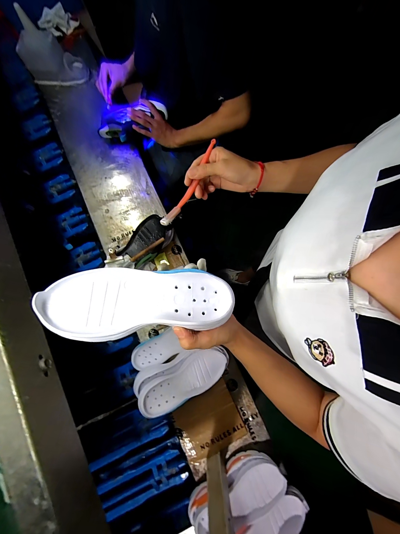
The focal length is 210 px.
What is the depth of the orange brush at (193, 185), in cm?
34.1
